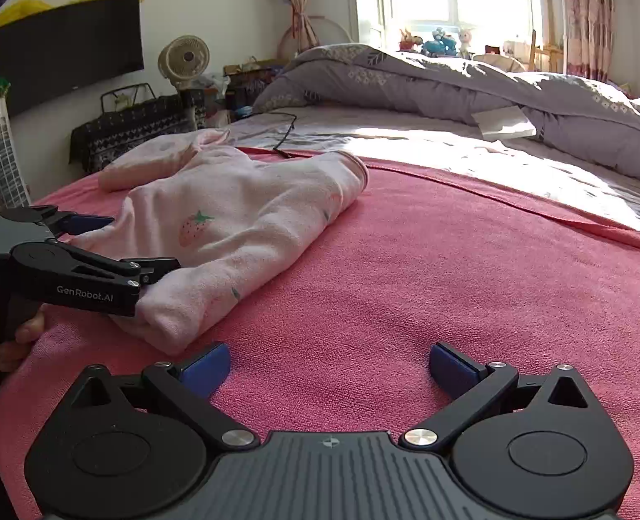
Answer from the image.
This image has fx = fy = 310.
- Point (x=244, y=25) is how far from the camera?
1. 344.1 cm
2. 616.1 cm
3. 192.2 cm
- 3. 192.2 cm
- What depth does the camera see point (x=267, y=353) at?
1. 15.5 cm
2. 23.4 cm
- 1. 15.5 cm
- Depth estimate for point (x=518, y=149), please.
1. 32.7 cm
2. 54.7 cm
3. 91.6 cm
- 2. 54.7 cm
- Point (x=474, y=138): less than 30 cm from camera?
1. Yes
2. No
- 2. No
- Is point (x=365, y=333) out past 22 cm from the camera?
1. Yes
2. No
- 2. No
